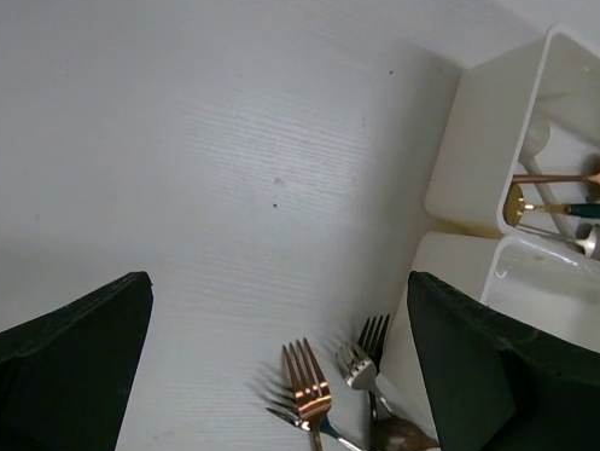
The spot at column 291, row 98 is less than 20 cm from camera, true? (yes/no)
No.
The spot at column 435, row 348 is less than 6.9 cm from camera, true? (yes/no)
No.
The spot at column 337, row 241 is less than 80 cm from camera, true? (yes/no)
Yes.
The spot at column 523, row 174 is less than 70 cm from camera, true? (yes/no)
Yes.
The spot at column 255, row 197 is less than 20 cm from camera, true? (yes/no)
No.
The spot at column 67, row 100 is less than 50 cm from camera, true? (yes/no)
Yes.
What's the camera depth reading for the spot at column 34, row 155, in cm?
27.1 cm.
